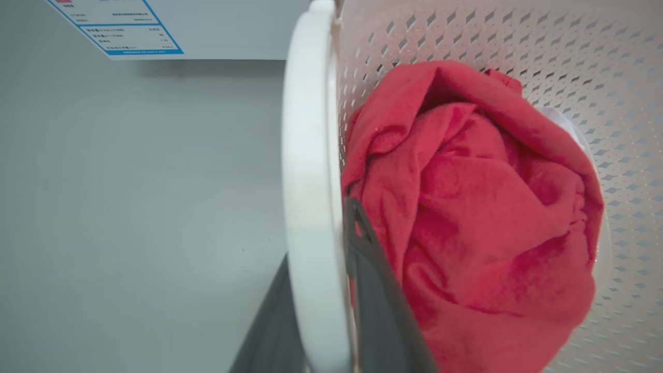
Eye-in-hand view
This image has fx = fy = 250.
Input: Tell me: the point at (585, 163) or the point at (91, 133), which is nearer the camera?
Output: point at (585, 163)
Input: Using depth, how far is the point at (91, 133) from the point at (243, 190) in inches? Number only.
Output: 5.5
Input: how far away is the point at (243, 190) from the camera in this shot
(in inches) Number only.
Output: 8.6
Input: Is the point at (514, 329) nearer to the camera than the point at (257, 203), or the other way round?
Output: point at (514, 329)
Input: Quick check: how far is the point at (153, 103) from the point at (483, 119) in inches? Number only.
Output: 10.1
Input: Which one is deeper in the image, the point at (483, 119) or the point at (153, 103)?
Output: point at (153, 103)
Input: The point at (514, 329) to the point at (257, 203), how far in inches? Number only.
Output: 7.4
